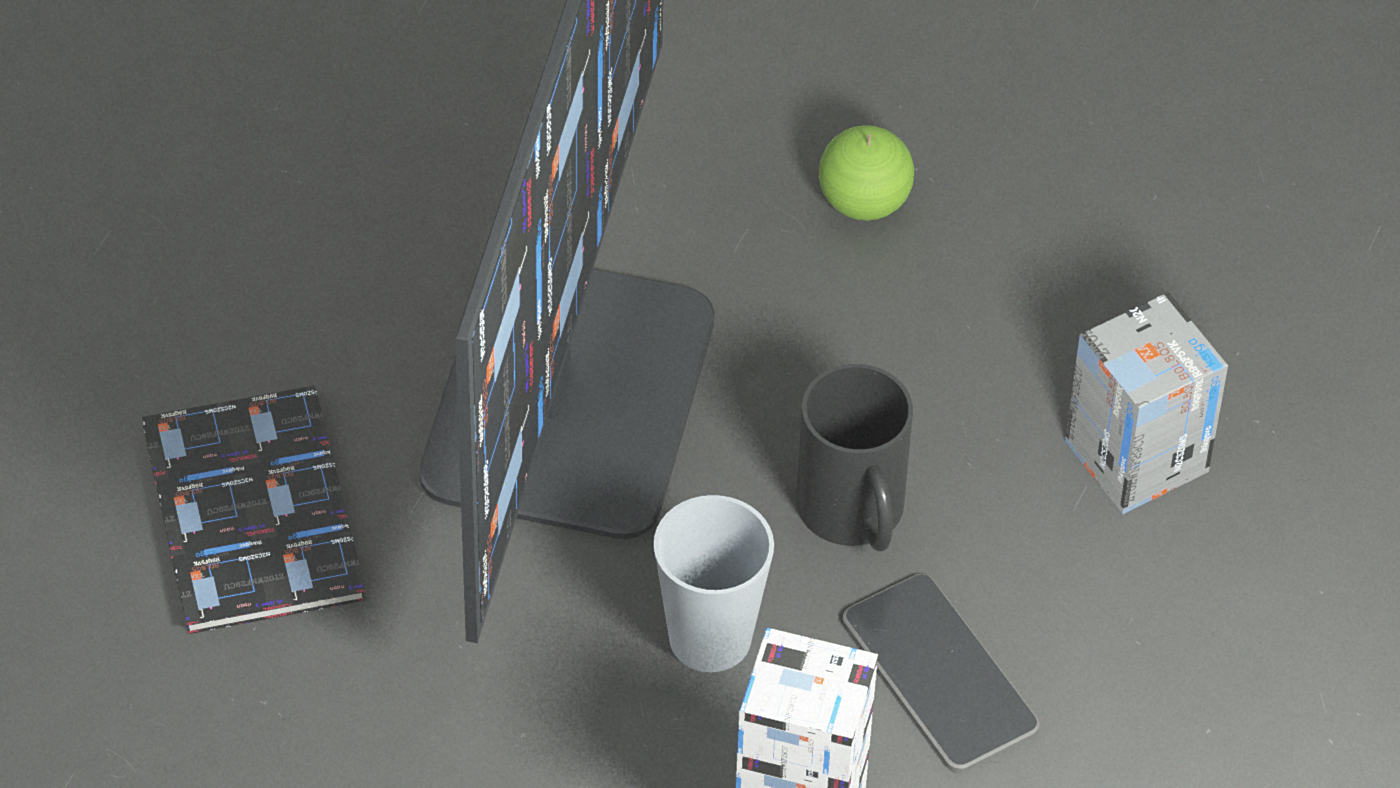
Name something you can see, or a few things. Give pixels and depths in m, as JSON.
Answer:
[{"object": "book", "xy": [253, 509], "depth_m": 3.280}, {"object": "phone", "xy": [941, 672], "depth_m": 3.215}]

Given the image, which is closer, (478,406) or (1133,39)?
(478,406)

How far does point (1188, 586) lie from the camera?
327.1cm

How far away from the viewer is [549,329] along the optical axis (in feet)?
10.421

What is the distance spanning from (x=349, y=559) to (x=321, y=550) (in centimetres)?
2.1

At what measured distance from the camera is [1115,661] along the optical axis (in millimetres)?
3233

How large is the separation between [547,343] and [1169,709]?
1.589 ft

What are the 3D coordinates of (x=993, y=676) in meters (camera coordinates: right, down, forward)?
(0.197, 0.190, 3.214)

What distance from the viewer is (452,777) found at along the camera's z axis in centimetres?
316.7

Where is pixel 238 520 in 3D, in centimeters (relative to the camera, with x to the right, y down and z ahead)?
(-31.6, 8.7, 327.4)

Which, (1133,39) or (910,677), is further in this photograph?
(1133,39)

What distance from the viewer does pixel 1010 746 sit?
10.449 feet

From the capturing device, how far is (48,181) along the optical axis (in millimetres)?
3462

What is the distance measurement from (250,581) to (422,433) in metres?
0.175

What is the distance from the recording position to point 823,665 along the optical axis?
300.4 centimetres

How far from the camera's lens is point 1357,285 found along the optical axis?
343.0 cm

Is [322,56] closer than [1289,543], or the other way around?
[1289,543]

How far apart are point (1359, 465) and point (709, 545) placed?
0.474 meters
